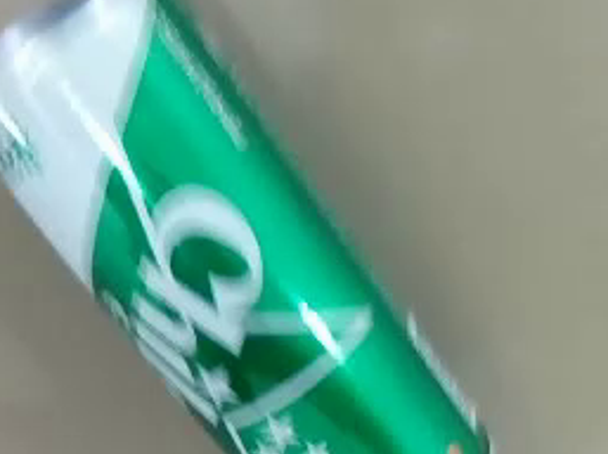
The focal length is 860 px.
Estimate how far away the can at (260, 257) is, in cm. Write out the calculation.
Physical size ≈ 4.5 cm
Edges: (141, 346), (326, 210)
Size in the image = √((326 - 141)² + (346 - 210)²) = 230 px
Depth = focal length × physical size / size in the image = 860 × 4.5 / 230 = 16.8 cm
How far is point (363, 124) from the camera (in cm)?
20.5
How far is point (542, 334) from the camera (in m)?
0.233
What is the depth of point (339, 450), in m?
0.171
